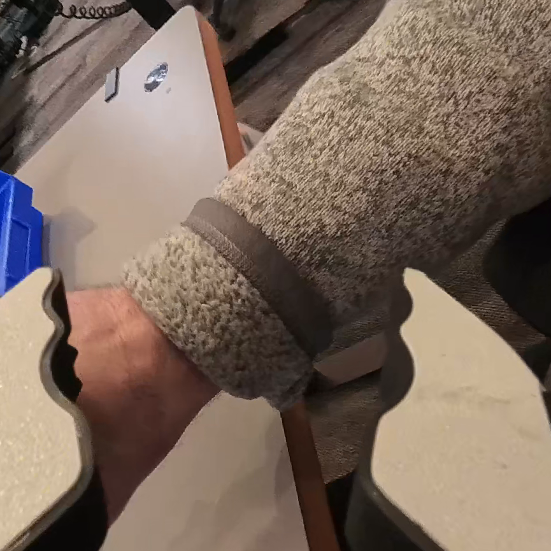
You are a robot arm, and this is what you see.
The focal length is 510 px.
the spot at pixel column 347, row 176 depth from viewpoint (cm): 20.4
the spot at pixel column 438, row 451 depth from viewpoint (cm): 7.7
the spot at pixel column 40, row 116 depth from viewpoint (cm): 306.9
the spot at pixel column 204, row 550 depth from viewpoint (cm): 27.6
the spot at pixel column 265, row 242 depth from viewpoint (cm): 19.5
the spot at pixel column 230, row 30 depth from viewpoint (cm): 211.3
distance from camera to the spot at pixel column 163, row 443 (cm): 18.9
the spot at pixel column 230, row 30 to the spot at pixel column 40, row 116 dist (cm): 157.4
